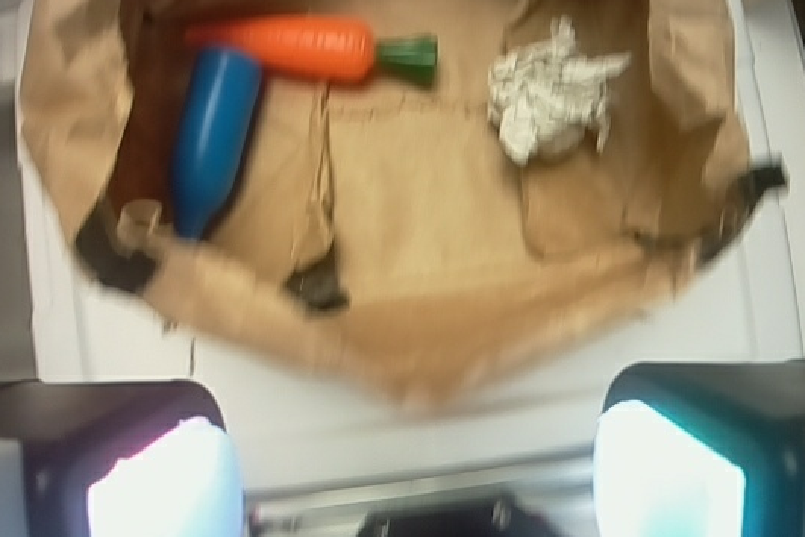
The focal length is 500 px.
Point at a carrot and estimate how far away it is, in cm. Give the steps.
Location: (308, 46)
Endpoints: (189, 30), (436, 61)
Apparent size = sqrt((436 - 189)^2 + (61 - 30)^2) = 249 px
Real size ≈ 12.6 cm
Depth = focal length * real size / apparent size = 500 * 12.6 / 249 = 25.3 cm
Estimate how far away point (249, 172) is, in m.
0.26
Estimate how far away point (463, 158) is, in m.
0.26
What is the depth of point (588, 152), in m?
0.26
